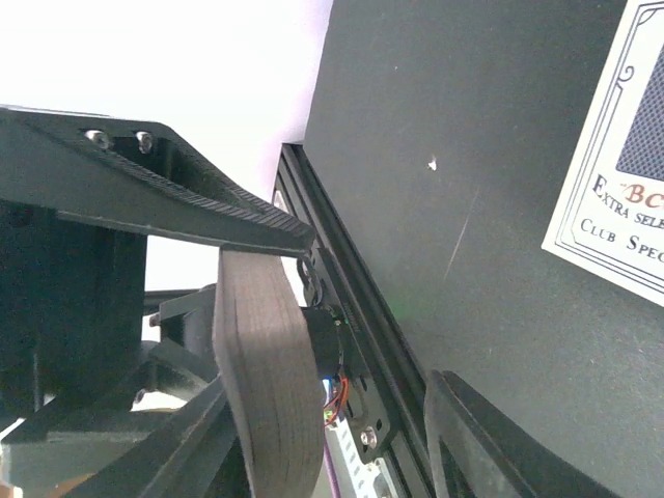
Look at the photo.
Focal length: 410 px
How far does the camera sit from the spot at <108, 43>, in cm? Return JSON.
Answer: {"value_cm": 44.0}
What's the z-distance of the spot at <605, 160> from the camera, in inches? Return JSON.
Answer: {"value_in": 5.3}
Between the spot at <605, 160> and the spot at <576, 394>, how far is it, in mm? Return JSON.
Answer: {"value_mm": 95}
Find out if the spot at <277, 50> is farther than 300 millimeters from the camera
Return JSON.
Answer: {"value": true}
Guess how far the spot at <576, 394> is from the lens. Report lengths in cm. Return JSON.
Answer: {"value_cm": 16.5}
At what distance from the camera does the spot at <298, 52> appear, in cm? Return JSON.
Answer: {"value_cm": 49.2}
